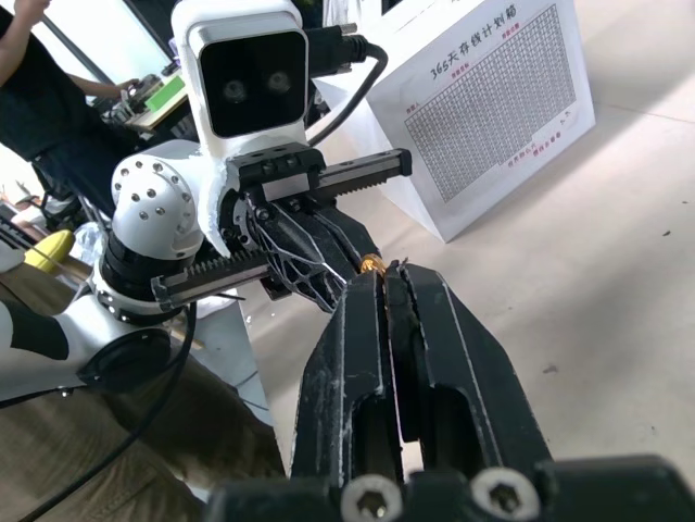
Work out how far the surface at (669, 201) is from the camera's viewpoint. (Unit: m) 0.286m.
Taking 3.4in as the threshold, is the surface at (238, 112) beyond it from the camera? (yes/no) Yes.
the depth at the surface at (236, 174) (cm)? 16.7cm.
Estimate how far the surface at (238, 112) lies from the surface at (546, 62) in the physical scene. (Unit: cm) 23.8cm.
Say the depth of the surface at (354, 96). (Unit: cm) 26.9cm.
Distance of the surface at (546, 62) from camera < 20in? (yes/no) Yes.
